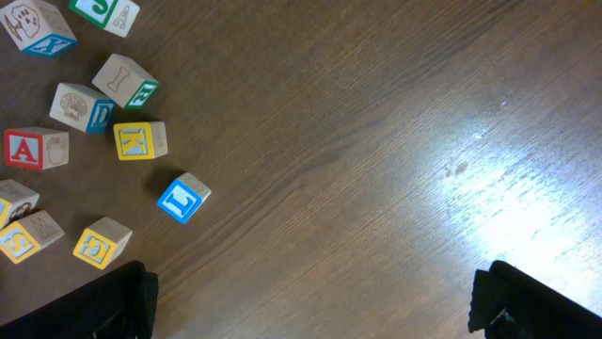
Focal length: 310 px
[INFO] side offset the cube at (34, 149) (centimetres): left 22.3
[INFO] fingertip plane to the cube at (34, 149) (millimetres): 164
